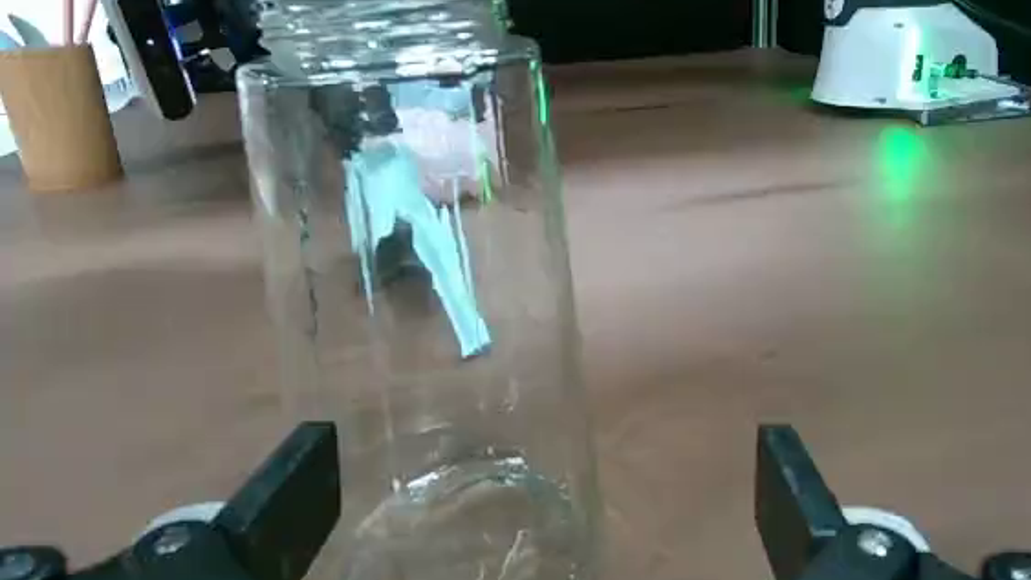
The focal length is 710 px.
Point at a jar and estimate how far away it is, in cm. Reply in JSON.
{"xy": [396, 110], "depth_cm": 15.0}
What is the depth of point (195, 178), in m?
0.68
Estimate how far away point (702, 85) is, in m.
1.05
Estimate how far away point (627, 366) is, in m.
0.31
